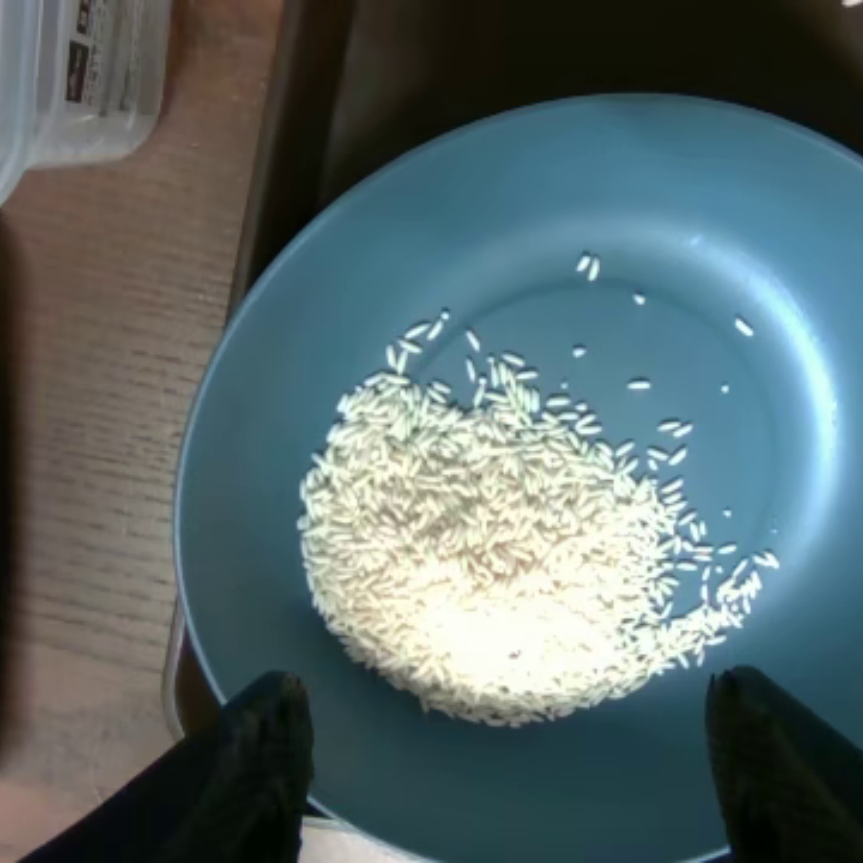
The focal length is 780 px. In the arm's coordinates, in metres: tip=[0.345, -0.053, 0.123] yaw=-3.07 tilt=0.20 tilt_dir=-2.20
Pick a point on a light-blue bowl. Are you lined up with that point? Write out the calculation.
Light-blue bowl: at (737, 219)
Going straight down, the gripper lands at: (448, 419)
Offset right in the image ~ 0.071 m
Offset up in the image ~ 0.054 m
Image right, in the arm's axes = (cos(yaw), sin(yaw)) = (cos(-3.07), sin(-3.07)) = (-0.997, -0.072)
Image up, in the arm's axes = (-sin(yaw), cos(yaw)) = (0.072, -0.997)
Move = offset right * image right + offset up * image up = 0.071 * (-0.997, -0.072) + 0.054 * (0.072, -0.997) = (-0.067, -0.059) m
New position = tip + move = (0.345, -0.053) + (-0.067, -0.059) = (0.278, -0.112) m
Length of the move = sqrt((-0.067)**2 + (-0.059)**2) = 0.089 m
Lined up (within 0.02 m)? 0.089 >= 0.02, so no
